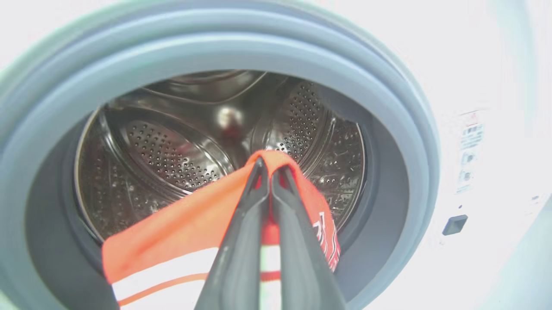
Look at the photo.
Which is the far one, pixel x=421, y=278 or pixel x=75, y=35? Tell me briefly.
Pixel x=421, y=278 lies farther out.
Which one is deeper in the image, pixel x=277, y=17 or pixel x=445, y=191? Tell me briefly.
Pixel x=445, y=191 is the farther one.
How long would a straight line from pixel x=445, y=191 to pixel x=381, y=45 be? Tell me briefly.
It's about 153 mm.
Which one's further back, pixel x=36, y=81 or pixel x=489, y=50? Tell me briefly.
Pixel x=489, y=50 is further away.
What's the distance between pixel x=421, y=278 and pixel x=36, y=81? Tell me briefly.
Roughly 381 mm.
